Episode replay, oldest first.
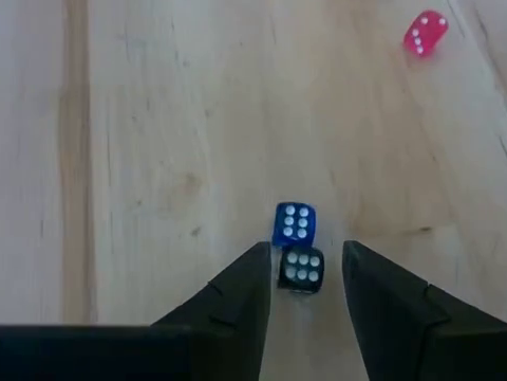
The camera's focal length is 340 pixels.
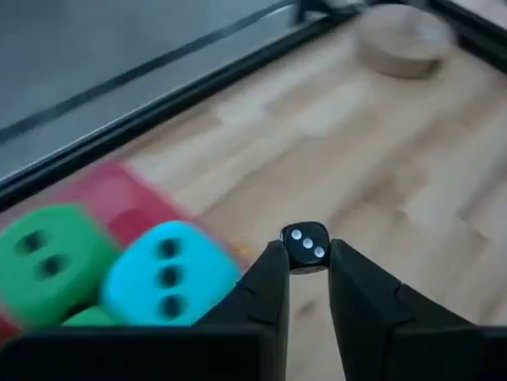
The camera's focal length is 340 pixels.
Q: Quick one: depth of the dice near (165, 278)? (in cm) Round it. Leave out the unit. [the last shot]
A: 25
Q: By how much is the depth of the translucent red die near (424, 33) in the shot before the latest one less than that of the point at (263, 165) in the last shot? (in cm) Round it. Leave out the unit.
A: 25
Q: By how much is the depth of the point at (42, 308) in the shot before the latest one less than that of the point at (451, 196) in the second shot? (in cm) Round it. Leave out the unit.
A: 27
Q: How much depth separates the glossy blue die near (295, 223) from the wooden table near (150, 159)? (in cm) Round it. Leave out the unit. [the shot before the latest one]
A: 2
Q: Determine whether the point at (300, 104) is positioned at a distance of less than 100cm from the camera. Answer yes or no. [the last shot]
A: yes
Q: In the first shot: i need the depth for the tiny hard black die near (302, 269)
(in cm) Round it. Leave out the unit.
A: 10
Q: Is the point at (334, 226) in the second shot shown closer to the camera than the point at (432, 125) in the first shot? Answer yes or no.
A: no
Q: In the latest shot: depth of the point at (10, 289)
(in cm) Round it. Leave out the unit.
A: 24
